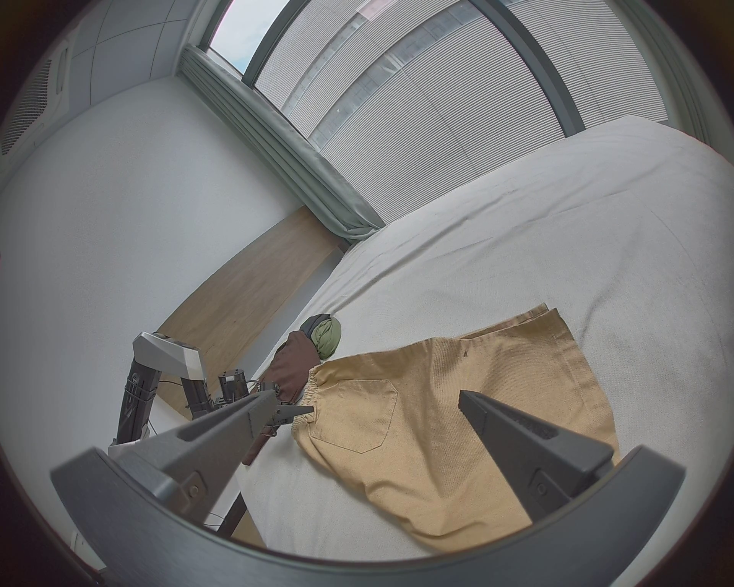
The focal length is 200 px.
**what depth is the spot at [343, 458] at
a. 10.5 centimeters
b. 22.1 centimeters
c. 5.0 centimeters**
b.

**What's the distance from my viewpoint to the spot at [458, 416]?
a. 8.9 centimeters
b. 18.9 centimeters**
b.

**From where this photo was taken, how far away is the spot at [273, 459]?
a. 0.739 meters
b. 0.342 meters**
b.

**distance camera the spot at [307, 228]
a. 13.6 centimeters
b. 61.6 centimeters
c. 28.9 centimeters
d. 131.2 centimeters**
d.

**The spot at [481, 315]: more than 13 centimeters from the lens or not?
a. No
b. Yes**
b.

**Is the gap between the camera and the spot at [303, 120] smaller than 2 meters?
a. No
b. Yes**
b.

